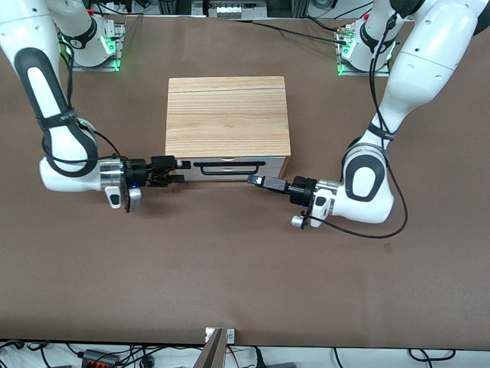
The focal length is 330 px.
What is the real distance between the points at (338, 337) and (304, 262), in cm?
22.5
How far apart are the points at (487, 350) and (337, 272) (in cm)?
46.2
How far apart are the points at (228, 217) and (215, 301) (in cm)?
25.8
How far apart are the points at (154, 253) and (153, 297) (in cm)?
13.0
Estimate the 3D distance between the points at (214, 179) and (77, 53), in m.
0.687
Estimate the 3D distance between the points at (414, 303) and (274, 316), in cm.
42.2
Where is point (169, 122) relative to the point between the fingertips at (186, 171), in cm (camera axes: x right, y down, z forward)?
-5.0, -14.0, 3.2
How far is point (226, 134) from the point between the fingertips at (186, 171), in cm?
15.6
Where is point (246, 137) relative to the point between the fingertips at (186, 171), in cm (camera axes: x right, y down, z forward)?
16.7, -9.7, 1.5
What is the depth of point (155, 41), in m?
1.308
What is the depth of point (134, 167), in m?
0.836
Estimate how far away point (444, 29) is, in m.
0.607
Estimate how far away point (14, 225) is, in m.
1.074
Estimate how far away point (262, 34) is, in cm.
130.1
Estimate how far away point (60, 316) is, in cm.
98.4
